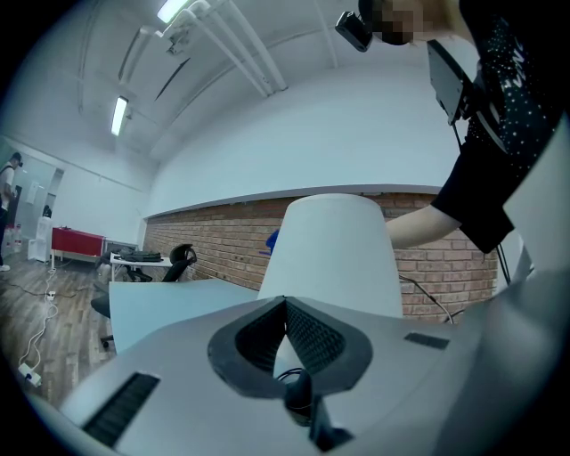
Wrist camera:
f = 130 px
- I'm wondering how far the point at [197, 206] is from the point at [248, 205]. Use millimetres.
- roughly 678 millimetres
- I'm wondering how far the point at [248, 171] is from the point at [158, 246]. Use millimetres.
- roughly 2307 millimetres
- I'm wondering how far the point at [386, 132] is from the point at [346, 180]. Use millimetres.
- roughly 459 millimetres
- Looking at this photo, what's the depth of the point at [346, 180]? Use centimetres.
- roughly 67.5 centimetres
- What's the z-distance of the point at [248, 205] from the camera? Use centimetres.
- roughly 111.0 centimetres
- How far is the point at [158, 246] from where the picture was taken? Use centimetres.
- roughly 190.9 centimetres
